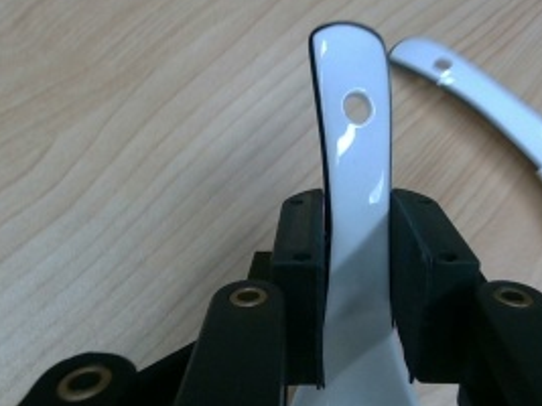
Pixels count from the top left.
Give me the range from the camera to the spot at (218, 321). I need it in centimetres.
Looks like 6.7 centimetres.
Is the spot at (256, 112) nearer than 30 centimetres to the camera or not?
yes
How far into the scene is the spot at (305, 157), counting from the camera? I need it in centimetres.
Roughly 15.0 centimetres from the viewpoint.
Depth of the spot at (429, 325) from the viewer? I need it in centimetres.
7.5 centimetres, roughly.
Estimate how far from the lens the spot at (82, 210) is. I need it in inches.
I'd say 5.6 inches.
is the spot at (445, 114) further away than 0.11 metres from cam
yes
